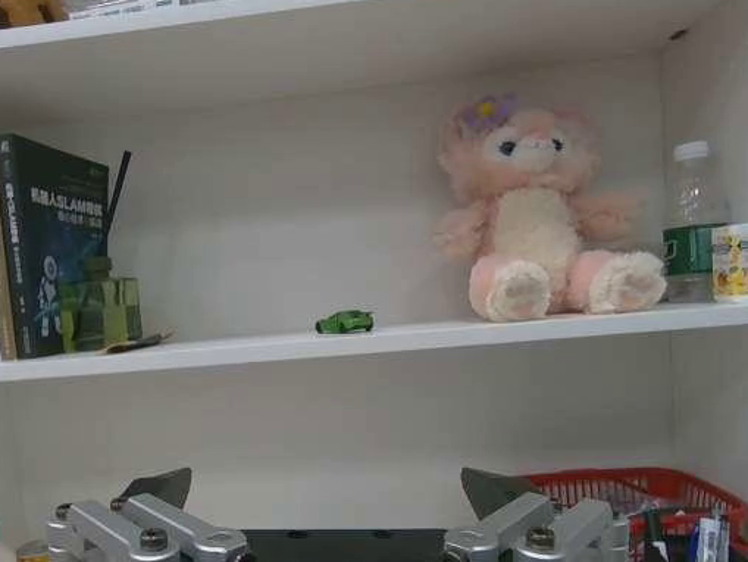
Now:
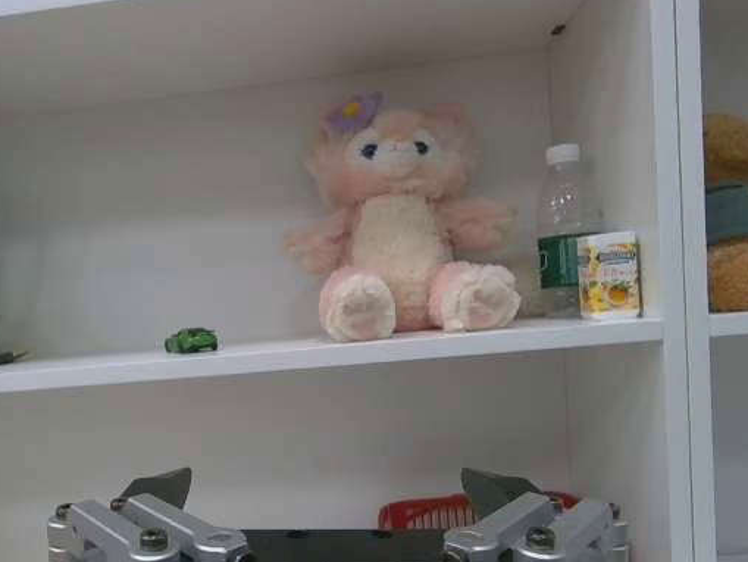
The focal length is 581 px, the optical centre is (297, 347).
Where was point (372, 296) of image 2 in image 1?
[534, 279]
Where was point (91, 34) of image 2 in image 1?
[265, 38]
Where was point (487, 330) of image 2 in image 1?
[633, 311]
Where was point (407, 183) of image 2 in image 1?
[545, 177]
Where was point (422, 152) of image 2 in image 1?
[558, 149]
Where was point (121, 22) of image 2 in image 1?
[297, 28]
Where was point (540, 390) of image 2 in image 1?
[646, 372]
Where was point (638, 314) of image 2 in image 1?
out of view
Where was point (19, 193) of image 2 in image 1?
[153, 186]
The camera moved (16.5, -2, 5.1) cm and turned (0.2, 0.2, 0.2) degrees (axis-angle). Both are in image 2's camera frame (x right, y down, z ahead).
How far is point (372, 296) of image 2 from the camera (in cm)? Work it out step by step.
Match in image 1: (534, 279)
Lens distortion: small
With the camera's turn undone = (534, 279) rotated by (-0.2, -0.2, -0.2) degrees = (531, 280)
Disparity in x = 531 - 372 = 159 px
Pixels from centre = 531 - 297 = 234 px
Depth = (focal length * move right - pixels from centre * move ahead) / disparity = (581 * 16.5 - 234 * 5.1) / 159 = (9586.5 - 1193.4) / 159 = 8393.1 / 159 = 52.8 cm
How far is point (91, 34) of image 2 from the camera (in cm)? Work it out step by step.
Match in image 1: (265, 38)
Lens distortion: small
With the camera's turn undone = (265, 38) rotated by (-0.2, -0.2, -0.2) degrees = (262, 41)
Disparity in x = 262 - 91 = 171 px
Pixels from centre = 262 - 297 = -35 px
Depth = (focal length * move right - pixels from centre * move ahead) / disparity = (581 * 16.5 - (-35) * 5.1) / 171 = (9586.5 - (-178.5)) / 171 = 9765 / 171 = 57.1 cm
